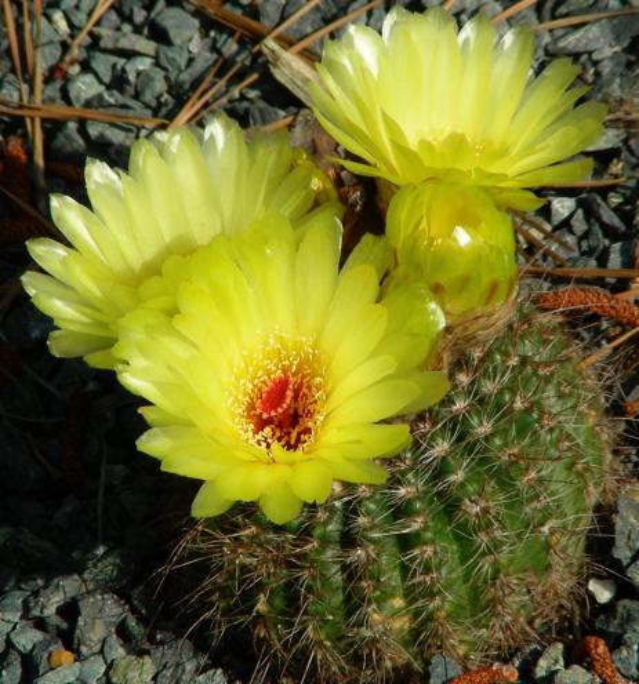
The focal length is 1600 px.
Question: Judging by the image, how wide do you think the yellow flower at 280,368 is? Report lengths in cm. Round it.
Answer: Approximately 6 cm

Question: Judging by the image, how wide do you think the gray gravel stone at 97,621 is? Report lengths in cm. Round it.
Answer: Approximately 1 cm

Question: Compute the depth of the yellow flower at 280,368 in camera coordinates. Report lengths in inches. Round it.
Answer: Approximately 12 in

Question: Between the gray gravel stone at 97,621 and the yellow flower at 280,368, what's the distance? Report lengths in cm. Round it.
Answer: Approximately 8 cm

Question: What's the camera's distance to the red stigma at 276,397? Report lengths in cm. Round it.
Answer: Approximately 30 cm

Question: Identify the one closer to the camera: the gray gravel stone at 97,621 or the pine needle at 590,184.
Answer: The gray gravel stone

